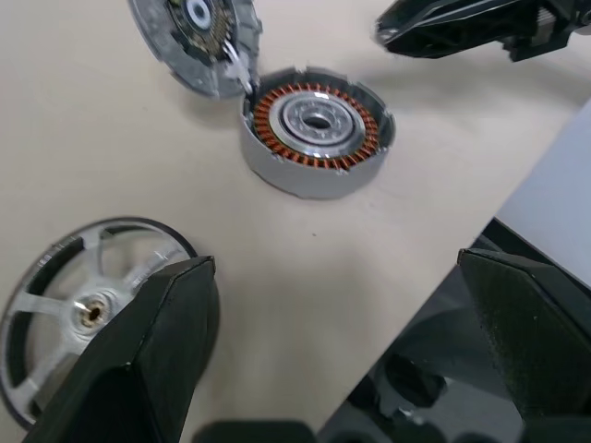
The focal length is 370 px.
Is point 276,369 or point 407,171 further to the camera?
point 407,171

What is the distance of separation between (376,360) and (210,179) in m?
0.13

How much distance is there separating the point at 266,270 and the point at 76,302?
8.2 centimetres

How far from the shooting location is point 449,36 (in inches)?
7.29

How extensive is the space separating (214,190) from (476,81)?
244 mm

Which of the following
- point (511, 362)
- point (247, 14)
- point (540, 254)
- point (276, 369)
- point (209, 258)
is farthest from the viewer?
point (540, 254)

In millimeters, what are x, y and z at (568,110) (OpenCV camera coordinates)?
(230, -98, 306)

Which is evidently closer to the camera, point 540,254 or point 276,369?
point 276,369

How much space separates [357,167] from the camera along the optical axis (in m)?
0.20

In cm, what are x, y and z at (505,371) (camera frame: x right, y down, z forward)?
(4.6, 3.3, 8.1)

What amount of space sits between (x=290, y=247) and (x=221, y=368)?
0.07 meters

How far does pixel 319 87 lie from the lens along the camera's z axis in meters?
0.23

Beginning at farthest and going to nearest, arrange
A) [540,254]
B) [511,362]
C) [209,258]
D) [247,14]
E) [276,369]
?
[540,254] > [247,14] > [276,369] > [209,258] > [511,362]

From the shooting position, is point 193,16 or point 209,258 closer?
point 209,258

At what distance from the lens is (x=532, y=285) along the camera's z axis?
7.3cm

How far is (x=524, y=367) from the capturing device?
0.07 meters

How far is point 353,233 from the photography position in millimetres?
202

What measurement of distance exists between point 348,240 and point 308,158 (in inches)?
1.95

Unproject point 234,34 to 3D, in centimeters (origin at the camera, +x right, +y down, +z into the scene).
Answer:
(-3.6, -10.9, 20.6)

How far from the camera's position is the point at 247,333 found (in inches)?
6.43

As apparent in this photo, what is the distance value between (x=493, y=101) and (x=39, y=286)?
0.33 m

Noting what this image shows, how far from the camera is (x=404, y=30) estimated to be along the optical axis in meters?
0.19

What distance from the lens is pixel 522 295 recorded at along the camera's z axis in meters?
0.08
